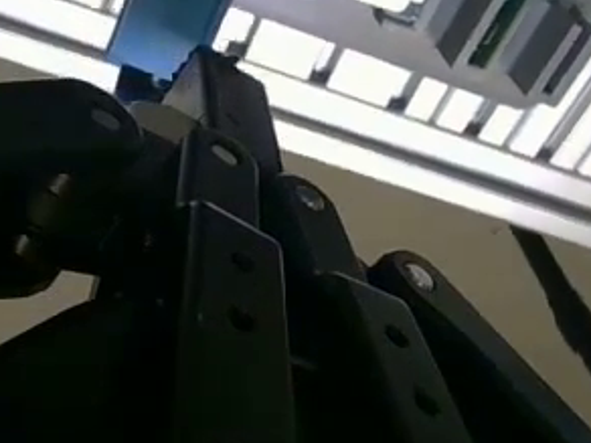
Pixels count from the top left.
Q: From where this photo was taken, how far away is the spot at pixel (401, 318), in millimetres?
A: 103 mm
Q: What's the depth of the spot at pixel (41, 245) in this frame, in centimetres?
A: 10.4 cm
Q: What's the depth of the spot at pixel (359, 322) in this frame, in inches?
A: 3.8 in
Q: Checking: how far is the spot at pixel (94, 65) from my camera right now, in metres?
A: 0.336 m
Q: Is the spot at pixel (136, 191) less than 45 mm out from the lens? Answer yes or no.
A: no
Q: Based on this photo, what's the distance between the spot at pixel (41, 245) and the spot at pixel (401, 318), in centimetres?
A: 4.7 cm
